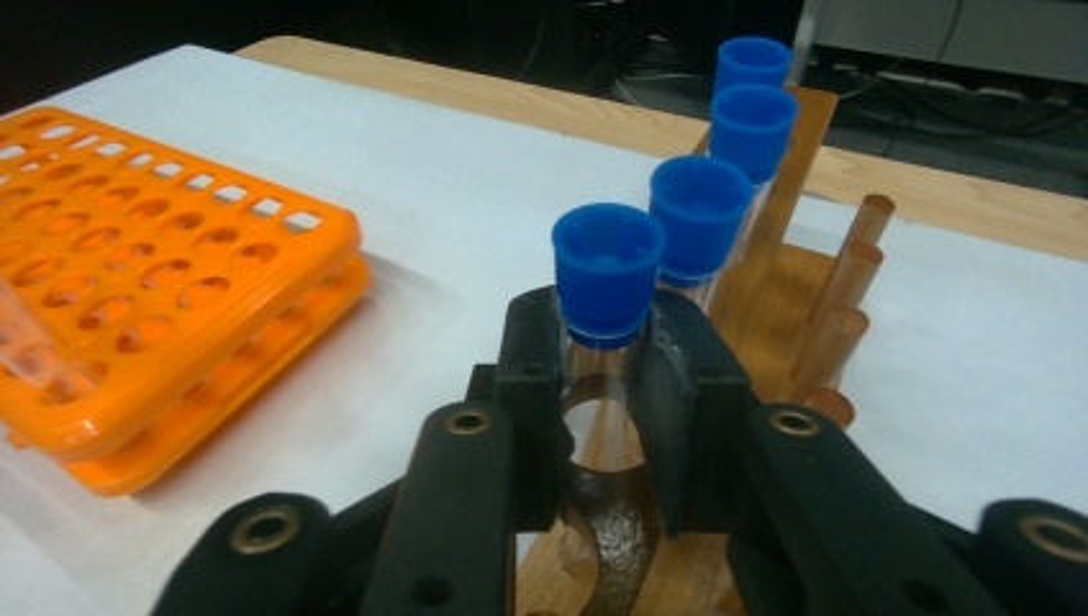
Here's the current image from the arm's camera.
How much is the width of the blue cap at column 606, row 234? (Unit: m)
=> 0.013 m
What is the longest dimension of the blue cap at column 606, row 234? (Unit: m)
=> 0.021 m
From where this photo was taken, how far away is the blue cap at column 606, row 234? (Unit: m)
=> 0.077 m
